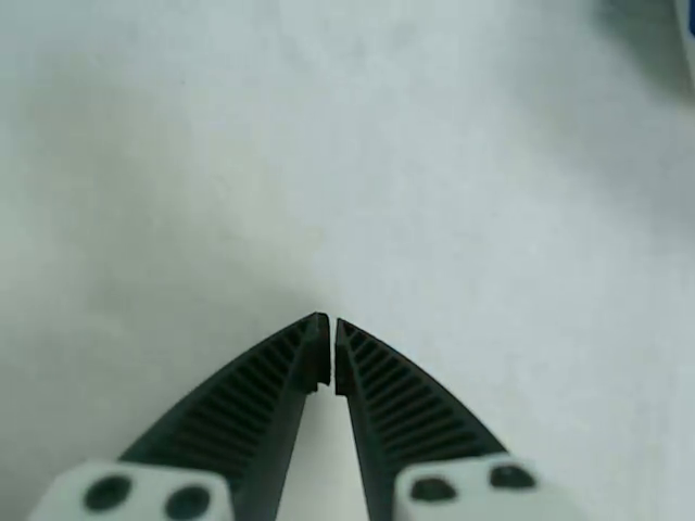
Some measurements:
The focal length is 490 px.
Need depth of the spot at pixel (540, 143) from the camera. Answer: It's roughly 5.6 inches from the lens.
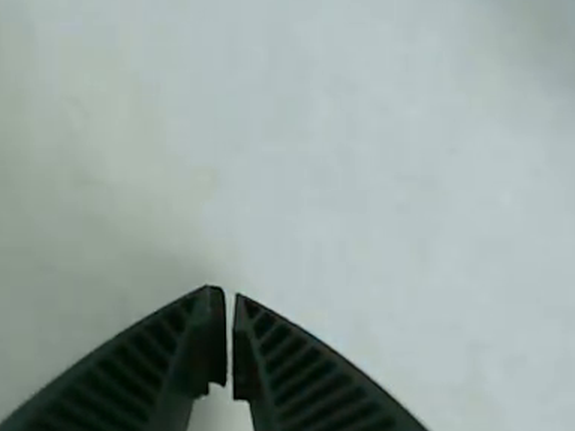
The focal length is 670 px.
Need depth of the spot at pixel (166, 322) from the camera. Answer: It's roughly 4.5 inches from the lens.
